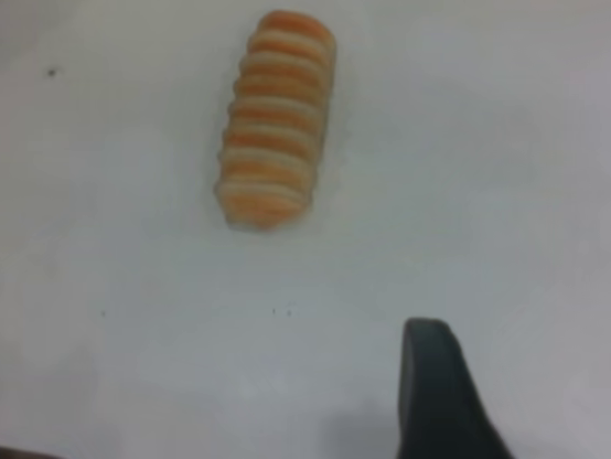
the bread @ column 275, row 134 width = 6.1 cm.
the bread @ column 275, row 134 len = 14.1 cm.
